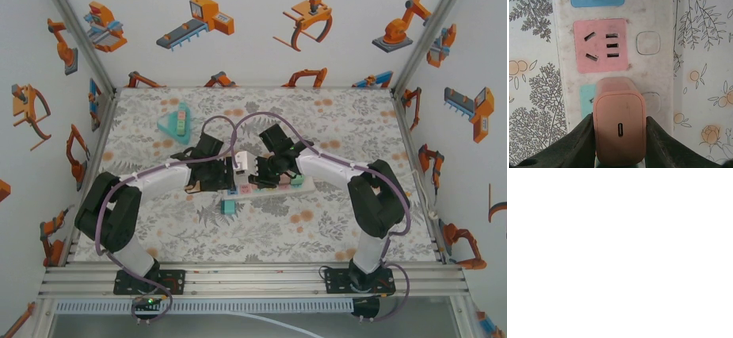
**Question:** Estimate the distance from the camera to the white power strip at column 657, row 20.
**Answer:** Approximately 0.155 m.

**Question:** Estimate the distance from the camera to the point at column 714, row 144.
**Answer:** Approximately 0.214 m.

**Question:** Estimate the distance from the camera to the point at column 728, row 27.
**Answer:** Approximately 0.192 m.

**Question:** Estimate the distance from the camera to the orange-pink plug at column 620, row 130.
**Answer:** Approximately 0.124 m.

**Question:** Estimate the distance from the camera to the point at column 521, row 50.
**Answer:** Approximately 0.178 m.

**Question:** Estimate the distance from the camera to the point at column 689, row 111.
**Answer:** Approximately 0.204 m.

